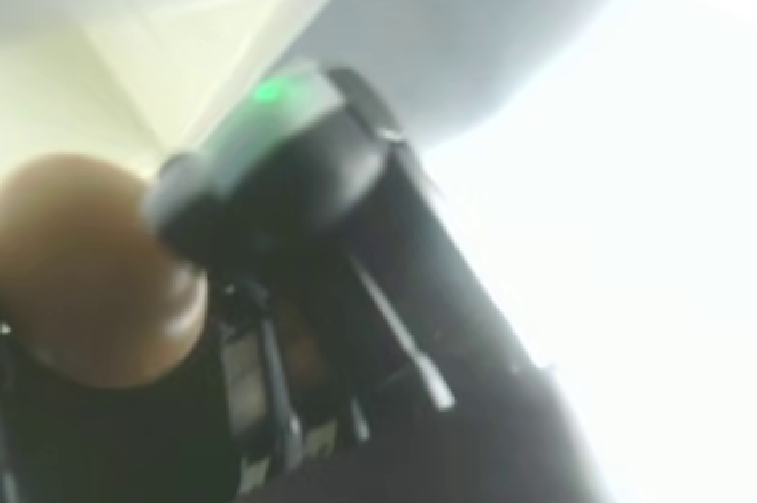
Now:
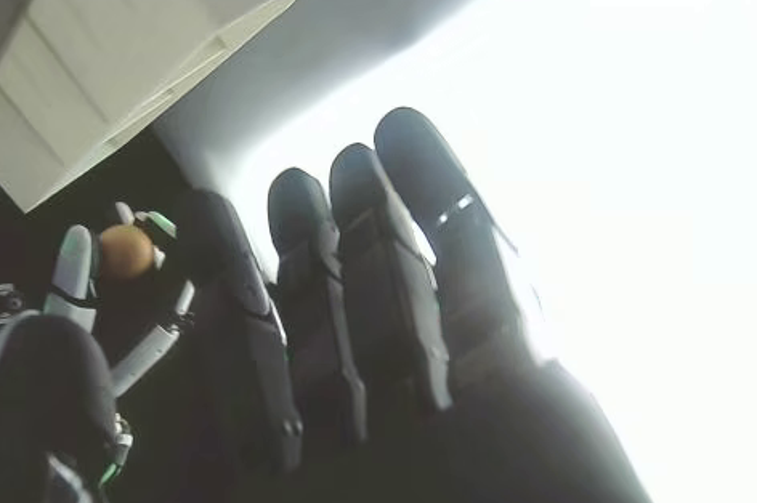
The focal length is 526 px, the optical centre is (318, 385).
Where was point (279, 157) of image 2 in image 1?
hidden
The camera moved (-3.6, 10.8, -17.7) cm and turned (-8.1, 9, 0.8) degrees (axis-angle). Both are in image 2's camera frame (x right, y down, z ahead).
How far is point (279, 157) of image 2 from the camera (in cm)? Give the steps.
In image 1: hidden, so can't triangulate
Depth by eye: about 59.0 cm
